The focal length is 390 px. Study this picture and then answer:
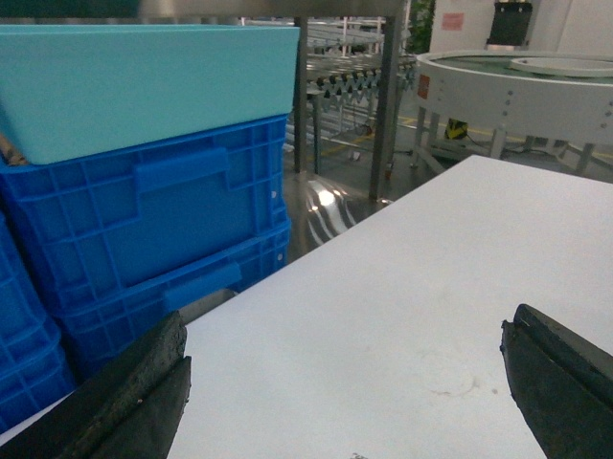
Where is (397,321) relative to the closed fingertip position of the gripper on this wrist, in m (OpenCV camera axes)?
(0.090, 0.078, 0.363)

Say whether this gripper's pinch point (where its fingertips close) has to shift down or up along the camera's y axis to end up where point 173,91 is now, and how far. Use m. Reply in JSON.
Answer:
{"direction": "up", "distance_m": 0.166}

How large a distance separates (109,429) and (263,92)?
0.432m

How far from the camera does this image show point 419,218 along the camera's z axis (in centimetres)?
70.5

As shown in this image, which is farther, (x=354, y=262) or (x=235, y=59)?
(x=354, y=262)

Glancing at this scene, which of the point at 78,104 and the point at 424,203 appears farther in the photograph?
the point at 424,203

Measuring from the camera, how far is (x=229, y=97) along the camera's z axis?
0.424 meters

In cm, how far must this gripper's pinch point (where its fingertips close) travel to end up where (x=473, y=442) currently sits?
30.0

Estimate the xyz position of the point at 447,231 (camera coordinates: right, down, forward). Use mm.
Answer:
(226, -10, 662)

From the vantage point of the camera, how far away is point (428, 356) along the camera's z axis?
0.415 m

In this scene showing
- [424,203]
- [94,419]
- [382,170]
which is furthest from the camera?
[382,170]

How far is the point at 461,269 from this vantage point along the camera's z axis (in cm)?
56.4

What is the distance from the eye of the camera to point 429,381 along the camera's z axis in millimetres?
384

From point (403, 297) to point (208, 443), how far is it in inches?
11.27

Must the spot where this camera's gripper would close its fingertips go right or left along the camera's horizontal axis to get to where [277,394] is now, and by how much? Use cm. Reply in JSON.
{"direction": "left", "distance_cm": 4.5}

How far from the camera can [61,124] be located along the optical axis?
1.069 ft

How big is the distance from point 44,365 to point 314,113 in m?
1.654

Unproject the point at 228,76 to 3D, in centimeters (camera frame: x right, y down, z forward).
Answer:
(-9.2, -17.3, 41.2)

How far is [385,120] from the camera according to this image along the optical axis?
1221mm

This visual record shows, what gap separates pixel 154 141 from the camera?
1.266 feet

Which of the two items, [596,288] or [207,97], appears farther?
[596,288]

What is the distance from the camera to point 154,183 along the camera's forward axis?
396 mm

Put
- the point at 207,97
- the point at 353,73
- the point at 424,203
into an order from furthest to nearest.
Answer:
1. the point at 353,73
2. the point at 424,203
3. the point at 207,97

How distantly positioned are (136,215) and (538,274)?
53.3cm

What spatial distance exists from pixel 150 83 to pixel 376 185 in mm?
1047

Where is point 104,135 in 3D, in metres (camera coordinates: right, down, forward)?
(-0.191, -0.094, 0.352)

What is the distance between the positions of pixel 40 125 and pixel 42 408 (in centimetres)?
26.8
